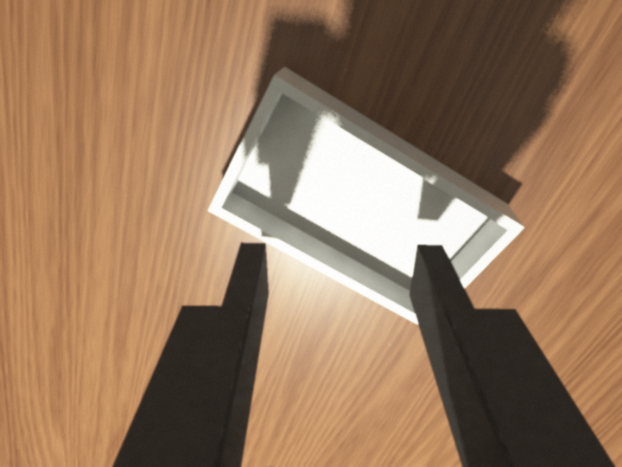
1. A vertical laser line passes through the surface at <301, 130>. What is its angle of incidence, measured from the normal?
Roughly 0°
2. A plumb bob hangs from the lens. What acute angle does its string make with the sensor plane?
Roughly 60°
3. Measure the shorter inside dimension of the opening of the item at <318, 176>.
Roughly 5.6 cm
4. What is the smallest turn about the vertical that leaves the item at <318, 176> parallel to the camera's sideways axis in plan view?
Roughly 29°
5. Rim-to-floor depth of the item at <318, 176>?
Roughly 1.7 cm
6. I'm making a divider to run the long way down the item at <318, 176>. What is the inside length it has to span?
Roughly 10.5 cm
